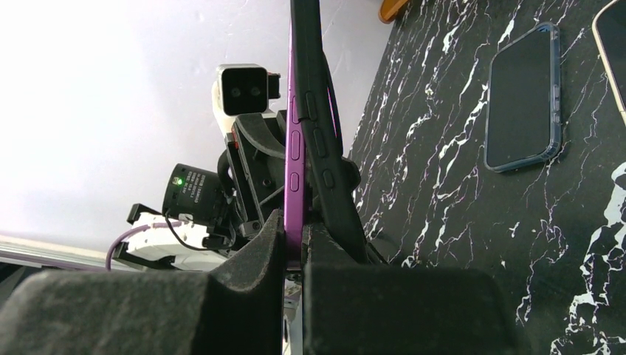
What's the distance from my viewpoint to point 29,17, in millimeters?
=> approximately 637 mm
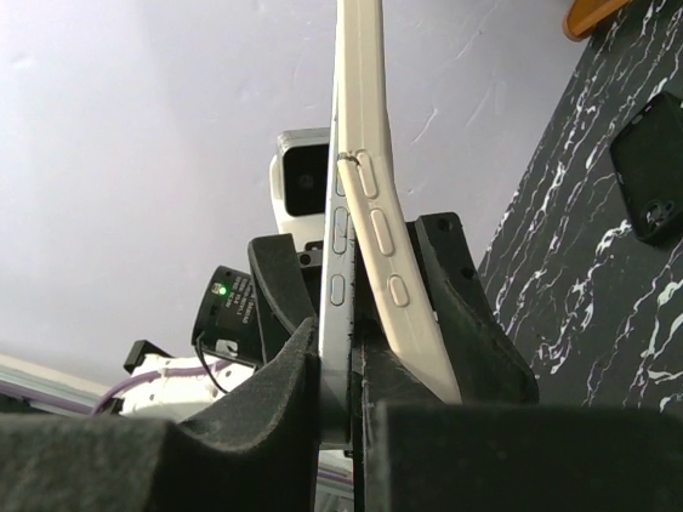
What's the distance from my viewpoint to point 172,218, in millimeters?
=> approximately 758 mm
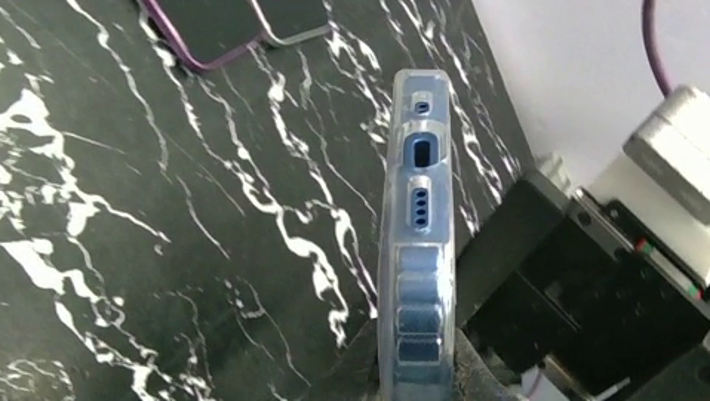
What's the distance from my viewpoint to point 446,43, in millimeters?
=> approximately 630 mm
